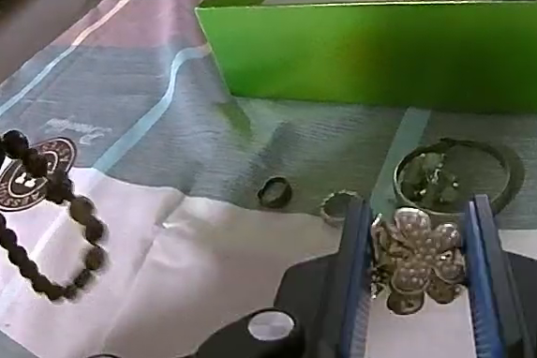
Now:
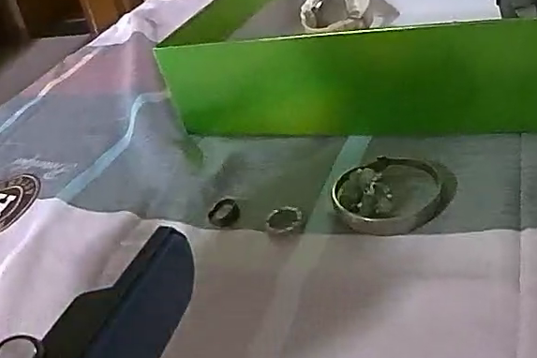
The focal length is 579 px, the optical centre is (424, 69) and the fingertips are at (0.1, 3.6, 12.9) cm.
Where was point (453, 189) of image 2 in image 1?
[521, 178]
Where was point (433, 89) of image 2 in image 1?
[499, 64]
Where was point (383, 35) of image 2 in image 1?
[449, 5]
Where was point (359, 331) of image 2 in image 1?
[424, 336]
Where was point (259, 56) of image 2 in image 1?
[311, 20]
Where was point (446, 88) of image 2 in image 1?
[513, 64]
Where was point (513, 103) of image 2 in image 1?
out of view
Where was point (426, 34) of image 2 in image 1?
[496, 8]
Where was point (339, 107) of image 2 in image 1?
[396, 76]
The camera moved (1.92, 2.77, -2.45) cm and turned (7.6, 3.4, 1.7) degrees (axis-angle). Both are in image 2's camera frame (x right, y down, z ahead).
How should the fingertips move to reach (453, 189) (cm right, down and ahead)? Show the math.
Match in image 1: (521, 178)
Lens distortion: small
Without the rotation = (521, 178) rotated by (-7.6, -3.4, -1.7) degrees = (493, 256)
Parallax in y = 256 - 189 = 67 px
Pixels from centre = 256 - 69 = 187 px
Depth = (focal length * move down - pixels from centre * move ahead) / parallax = (579 * 2.77 - 187 * (-2.45)) / 67 = (1603.83 - (-458.15)) / 67 = 2061.98 / 67 = 30.8 cm
Right of the camera ≈ 1.6 cm
Down from the camera ≈ 6.5 cm
From the fingertips = (right, down, depth) - fingertips = (1.6, 6.5, 30.8) - (0.1, 3.6, 12.9) = (1.5, 2.9, 17.9) cm
If I closed now, would that point be between the fingertips? no
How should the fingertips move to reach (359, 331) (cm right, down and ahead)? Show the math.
Match in image 1: (424, 336)
Lens distortion: noticeable, but triangulation still works here
Without the rotation = (424, 336) rotated by (-7.6, -3.4, -1.7) degrees = (398, 437)
Parallax in y = 437 - 331 = 106 px
Pixels from centre = 437 - 69 = 368 px
Depth = (focal length * move down - pixels from centre * move ahead) / parallax = (579 * 2.77 - 368 * (-2.45)) / 106 = (1603.83 - (-901.6)) / 106 = 2505.43 / 106 = 23.6 cm
Right of the camera ≈ -2.9 cm
Down from the camera ≈ 11.6 cm
From the fingertips = (right, down, depth) - fingertips = (-2.9, 11.6, 23.6) - (0.1, 3.6, 12.9) = (-3.0, 8.0, 10.7) cm
If I closed now, would that point be between the fingertips? no
